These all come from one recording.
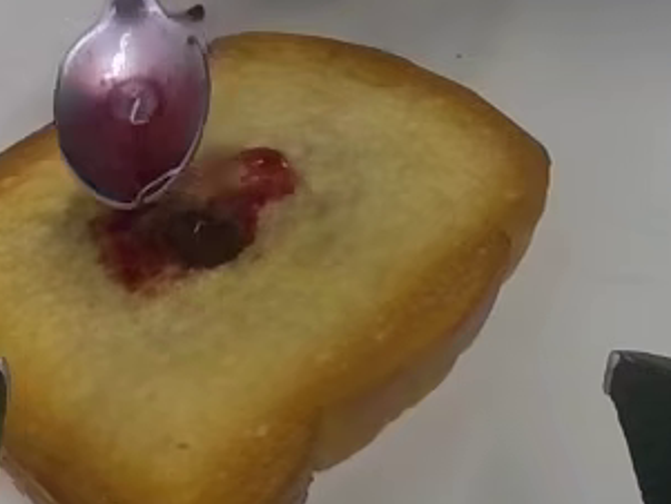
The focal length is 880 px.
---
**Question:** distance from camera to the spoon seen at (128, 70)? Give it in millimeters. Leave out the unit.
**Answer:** 160

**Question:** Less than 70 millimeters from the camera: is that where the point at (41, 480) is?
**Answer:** no

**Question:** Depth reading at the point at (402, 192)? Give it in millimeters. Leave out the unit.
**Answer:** 188

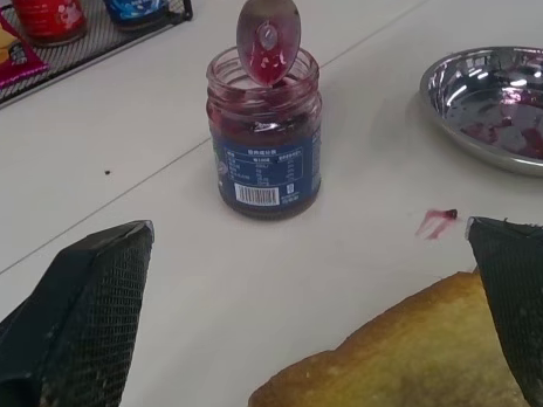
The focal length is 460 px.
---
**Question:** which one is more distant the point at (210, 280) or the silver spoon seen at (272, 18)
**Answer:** point at (210, 280)

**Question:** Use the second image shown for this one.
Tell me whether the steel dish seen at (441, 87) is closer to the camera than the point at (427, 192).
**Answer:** no

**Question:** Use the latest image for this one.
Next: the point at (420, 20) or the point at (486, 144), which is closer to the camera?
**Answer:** point at (486, 144)

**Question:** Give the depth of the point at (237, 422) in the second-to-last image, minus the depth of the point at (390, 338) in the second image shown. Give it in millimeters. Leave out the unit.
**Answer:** -31

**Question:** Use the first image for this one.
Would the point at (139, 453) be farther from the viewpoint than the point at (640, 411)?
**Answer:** yes

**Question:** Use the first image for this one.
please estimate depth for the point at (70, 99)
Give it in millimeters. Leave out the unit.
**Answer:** 162

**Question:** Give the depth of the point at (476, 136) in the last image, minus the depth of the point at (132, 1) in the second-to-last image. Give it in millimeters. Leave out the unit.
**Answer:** 124

